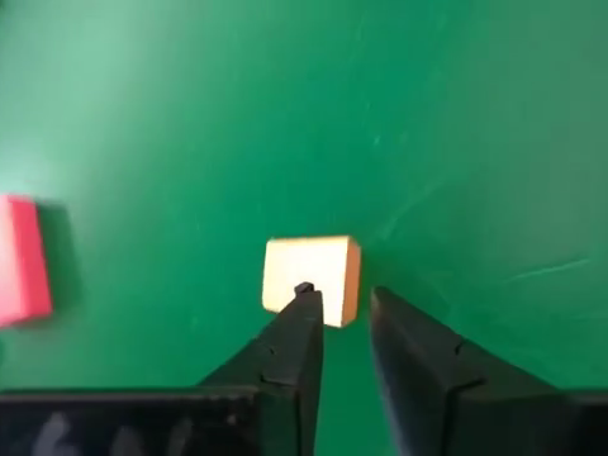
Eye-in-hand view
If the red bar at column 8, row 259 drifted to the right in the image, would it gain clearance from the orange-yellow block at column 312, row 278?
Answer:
No
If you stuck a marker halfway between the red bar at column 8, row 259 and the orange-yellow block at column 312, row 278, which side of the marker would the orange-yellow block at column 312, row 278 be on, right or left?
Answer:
Right
